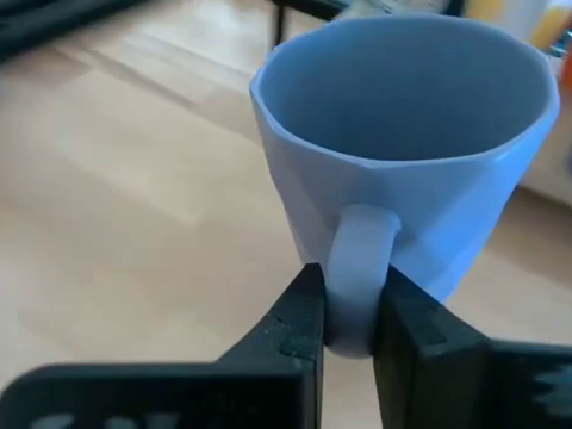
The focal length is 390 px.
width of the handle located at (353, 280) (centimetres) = 1.4
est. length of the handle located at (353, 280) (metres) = 0.036
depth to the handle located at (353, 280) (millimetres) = 88
